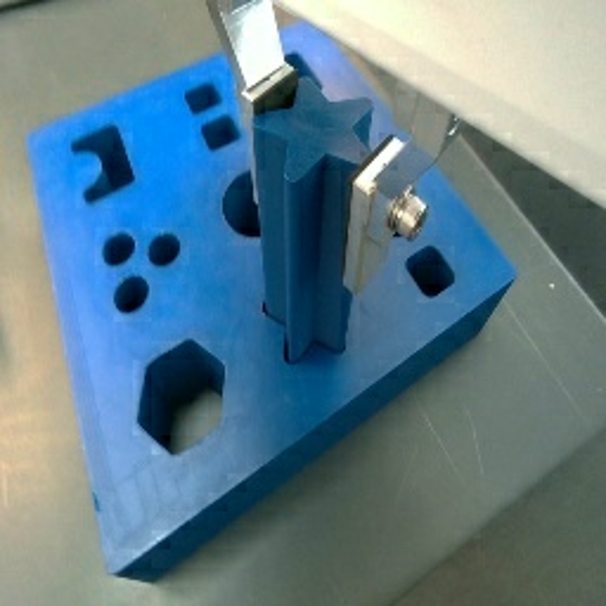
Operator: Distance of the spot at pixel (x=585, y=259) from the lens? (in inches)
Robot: Around 10.2in
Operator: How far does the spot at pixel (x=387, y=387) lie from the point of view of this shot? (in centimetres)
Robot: Around 20.0cm
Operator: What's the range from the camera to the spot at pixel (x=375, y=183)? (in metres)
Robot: Around 0.099m
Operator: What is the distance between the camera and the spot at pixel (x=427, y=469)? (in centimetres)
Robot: Around 21.5cm
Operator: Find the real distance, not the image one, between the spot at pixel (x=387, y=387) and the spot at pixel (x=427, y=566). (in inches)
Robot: Around 3.0in
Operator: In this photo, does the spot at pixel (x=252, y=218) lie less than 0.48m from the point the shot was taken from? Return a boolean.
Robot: True
